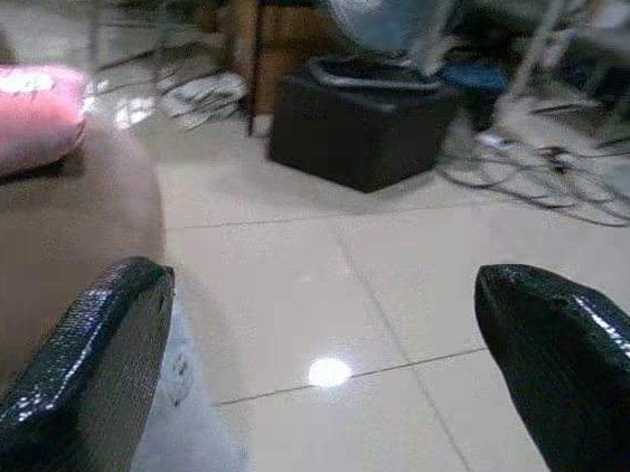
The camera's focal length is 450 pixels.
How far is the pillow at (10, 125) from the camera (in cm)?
61.1
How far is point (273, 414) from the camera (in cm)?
83.9
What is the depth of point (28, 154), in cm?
63.5
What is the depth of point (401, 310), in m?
1.051
